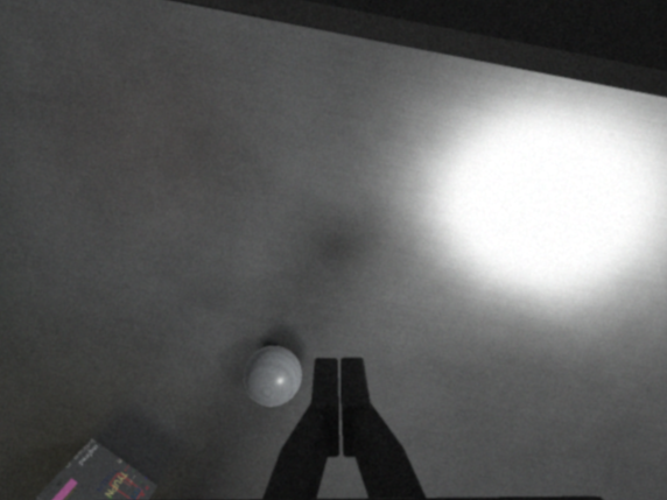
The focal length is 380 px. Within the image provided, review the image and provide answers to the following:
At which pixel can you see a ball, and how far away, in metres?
(272, 375), 0.246 metres

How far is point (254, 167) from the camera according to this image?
0.252 m

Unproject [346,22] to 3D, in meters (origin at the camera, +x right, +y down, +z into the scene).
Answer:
(0.032, -0.574, 0.967)

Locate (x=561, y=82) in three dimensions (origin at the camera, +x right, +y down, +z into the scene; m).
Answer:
(0.137, -0.101, 0.231)

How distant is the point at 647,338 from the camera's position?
0.866 ft

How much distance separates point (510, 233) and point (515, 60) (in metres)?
0.917

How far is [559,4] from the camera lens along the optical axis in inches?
28.78

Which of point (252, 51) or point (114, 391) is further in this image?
point (114, 391)

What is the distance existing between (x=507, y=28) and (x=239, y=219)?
923 millimetres

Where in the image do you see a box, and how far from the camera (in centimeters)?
(83, 487), 27.8 centimeters

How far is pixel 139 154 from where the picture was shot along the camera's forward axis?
25.5 cm

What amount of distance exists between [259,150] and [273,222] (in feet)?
0.156

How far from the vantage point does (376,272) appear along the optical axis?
26.4 cm

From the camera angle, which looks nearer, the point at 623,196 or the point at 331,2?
the point at 623,196

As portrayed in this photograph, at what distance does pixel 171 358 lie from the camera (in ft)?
0.947

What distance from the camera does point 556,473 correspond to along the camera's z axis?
0.292m

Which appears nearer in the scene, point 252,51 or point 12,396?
point 252,51

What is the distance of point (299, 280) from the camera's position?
0.881ft

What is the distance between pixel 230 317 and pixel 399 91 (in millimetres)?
192
